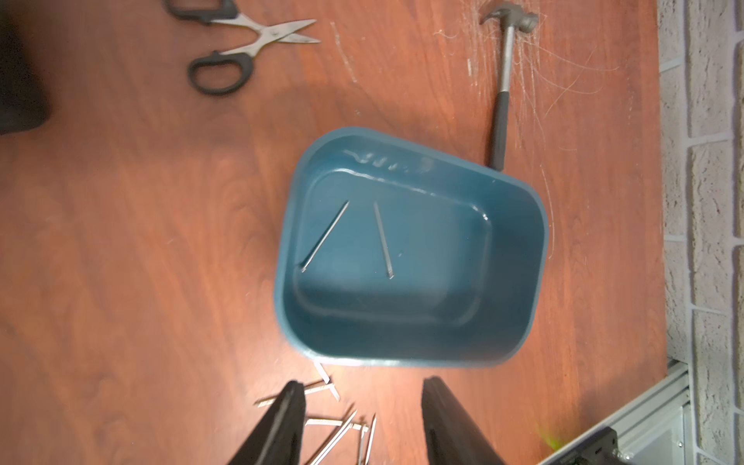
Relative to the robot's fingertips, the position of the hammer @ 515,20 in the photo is higher.
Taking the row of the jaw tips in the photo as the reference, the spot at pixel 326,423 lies below it.
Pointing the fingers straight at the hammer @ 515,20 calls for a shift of 163 mm to the right and 156 mm up.
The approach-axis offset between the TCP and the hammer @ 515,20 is 293 mm.
